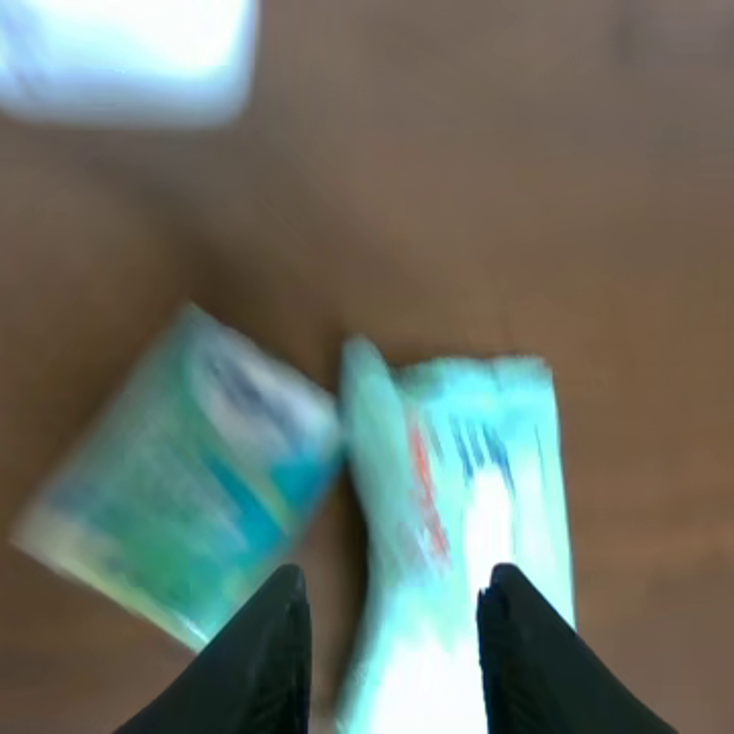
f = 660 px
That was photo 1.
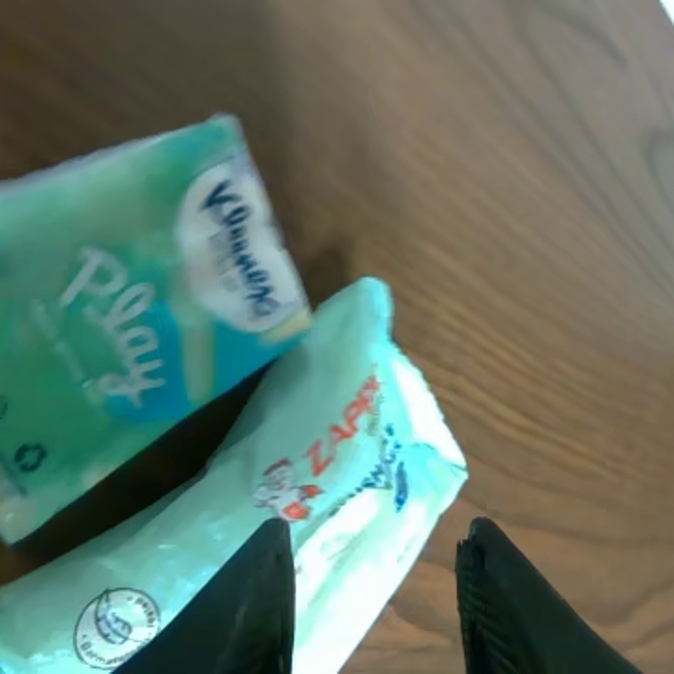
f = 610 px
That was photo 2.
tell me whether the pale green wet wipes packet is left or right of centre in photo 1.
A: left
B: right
A
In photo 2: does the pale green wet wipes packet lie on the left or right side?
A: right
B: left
B
